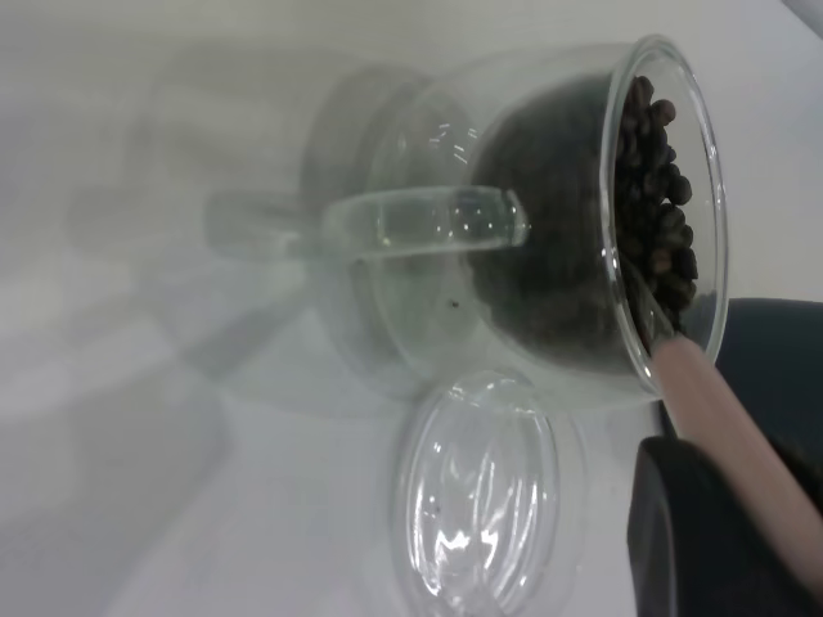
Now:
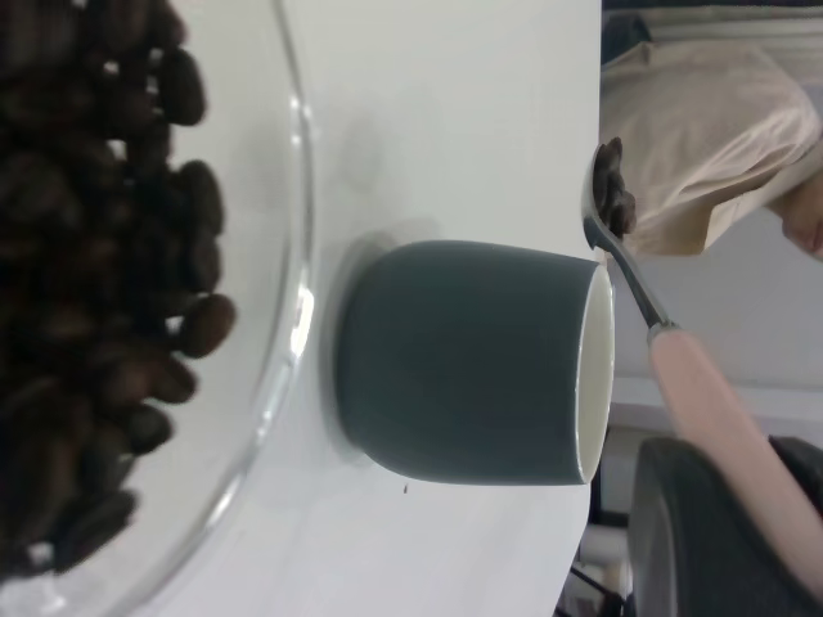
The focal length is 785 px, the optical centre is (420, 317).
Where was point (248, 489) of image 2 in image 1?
[611, 465]
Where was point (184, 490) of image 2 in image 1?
[580, 453]
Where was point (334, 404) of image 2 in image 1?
[658, 420]
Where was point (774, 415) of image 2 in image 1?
out of view
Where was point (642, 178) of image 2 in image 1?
out of view
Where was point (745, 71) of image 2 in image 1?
out of view
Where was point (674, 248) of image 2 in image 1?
out of view
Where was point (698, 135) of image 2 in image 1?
out of view
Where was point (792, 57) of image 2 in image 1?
out of view
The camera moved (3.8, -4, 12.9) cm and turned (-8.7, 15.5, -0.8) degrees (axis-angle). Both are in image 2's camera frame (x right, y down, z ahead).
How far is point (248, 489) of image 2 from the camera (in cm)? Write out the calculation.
Match in image 1: (611, 465)
Lens distortion: small
With the camera's turn undone = (611, 465) rotated by (8.7, -15.5, 0.8) degrees = (392, 342)
Shift in y = 342 − 489 = -147 px
Pixels from centre = 342 − 317 = 25 px
Depth = (focal length × move down − pixels from centre × move ahead) / shift = (785 × (-4) − 25 × 12.9) / (-147) = (-3140 − 322.5) / (-147) = -3462.5 / (-147) = 23.6 cm
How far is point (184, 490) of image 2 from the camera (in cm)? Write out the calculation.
Match in image 1: (580, 453)
Lens distortion: small
With the camera's turn undone = (580, 453) rotated by (8.7, -15.5, 0.8) degrees = (363, 331)
Shift in x = 363 − 184 = 179 px
Pixels from centre = 363 − 420 = -57 px
Depth = (focal length × move right − pixels from centre × move ahead) / shift = (785 × 3.8 − (-57) × 12.9) / 179 = (2983 − (-735.3)) / 179 = 3718.3 / 179 = 20.8 cm
